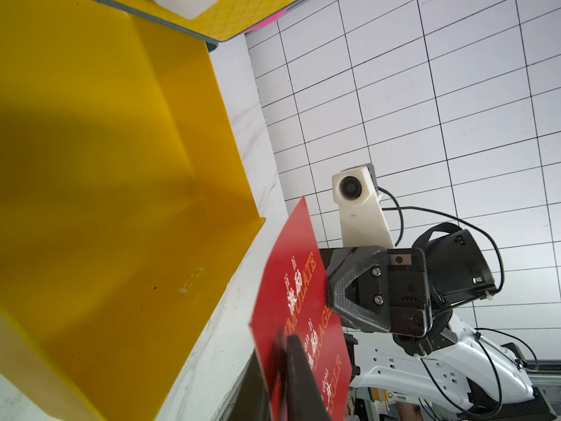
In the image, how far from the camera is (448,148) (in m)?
0.576

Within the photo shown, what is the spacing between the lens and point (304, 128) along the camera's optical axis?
2.207 ft

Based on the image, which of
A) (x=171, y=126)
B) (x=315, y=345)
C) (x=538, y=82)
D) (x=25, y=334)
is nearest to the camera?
(x=25, y=334)

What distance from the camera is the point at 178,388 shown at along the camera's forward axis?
262mm

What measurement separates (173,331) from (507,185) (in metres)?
0.720

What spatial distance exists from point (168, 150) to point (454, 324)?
42.4 cm

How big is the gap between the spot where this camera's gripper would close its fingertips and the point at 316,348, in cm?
4.6

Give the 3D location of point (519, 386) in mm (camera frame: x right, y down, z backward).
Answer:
(340, 236, -345)

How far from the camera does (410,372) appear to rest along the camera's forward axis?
1.349 ft

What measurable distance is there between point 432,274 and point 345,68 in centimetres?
54.2

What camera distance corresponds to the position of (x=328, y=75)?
0.630m

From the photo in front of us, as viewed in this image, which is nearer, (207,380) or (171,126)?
(171,126)

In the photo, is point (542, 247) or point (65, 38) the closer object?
point (65, 38)

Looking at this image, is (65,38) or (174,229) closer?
(65,38)

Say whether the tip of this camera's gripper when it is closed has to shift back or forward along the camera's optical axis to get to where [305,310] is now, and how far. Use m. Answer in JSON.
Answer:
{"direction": "forward", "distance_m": 0.026}

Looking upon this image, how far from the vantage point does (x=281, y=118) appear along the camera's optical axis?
0.690 metres

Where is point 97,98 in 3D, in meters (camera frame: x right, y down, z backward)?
(-0.127, -0.072, -0.160)

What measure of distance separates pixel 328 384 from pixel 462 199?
0.616 m

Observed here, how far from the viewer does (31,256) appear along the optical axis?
0.120 metres

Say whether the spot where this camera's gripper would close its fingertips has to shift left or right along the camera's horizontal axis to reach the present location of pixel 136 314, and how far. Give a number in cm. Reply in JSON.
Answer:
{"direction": "left", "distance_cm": 10.0}

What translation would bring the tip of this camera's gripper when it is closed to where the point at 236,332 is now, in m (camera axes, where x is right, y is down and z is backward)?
(-0.069, 0.136, -0.288)

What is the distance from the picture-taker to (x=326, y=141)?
0.660m

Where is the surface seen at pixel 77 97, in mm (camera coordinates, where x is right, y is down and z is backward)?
(-131, -68, -148)

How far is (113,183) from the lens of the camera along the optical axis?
0.165m

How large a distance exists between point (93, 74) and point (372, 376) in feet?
1.691

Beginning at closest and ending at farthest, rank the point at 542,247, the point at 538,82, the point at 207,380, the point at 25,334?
the point at 25,334
the point at 207,380
the point at 538,82
the point at 542,247

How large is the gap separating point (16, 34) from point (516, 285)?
0.872m
